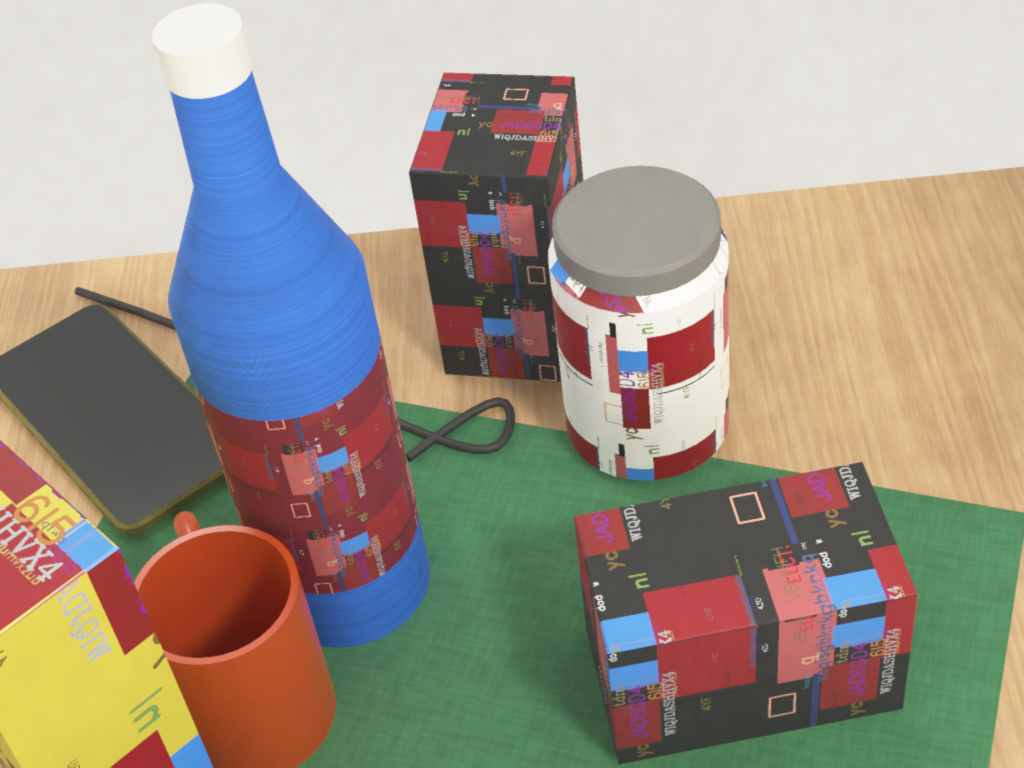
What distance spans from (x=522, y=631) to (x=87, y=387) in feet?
0.905

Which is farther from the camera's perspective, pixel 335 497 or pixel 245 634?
pixel 245 634

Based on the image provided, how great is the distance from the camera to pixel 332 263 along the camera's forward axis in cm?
61.8

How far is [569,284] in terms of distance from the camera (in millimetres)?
722

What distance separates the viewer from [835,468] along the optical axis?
26.97 inches

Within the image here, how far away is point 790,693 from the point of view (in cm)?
67.4

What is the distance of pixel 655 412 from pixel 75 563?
1.017ft

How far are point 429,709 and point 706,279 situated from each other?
219 millimetres

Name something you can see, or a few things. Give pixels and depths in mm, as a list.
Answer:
- mug [224,613]: 724 mm
- phone [112,418]: 847 mm

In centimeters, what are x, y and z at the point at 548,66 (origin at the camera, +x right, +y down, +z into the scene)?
(4.7, -41.3, 218.4)

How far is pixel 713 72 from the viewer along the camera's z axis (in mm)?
2140

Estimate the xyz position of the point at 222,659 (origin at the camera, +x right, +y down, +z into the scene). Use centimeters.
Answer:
(-11.1, 10.5, 64.2)

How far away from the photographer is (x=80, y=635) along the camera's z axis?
0.532m

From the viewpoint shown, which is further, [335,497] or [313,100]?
[313,100]

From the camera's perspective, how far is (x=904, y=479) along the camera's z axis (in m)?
0.782

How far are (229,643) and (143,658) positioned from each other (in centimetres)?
18.0

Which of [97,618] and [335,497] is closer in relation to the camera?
[97,618]

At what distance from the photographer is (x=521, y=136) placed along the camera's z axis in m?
0.771
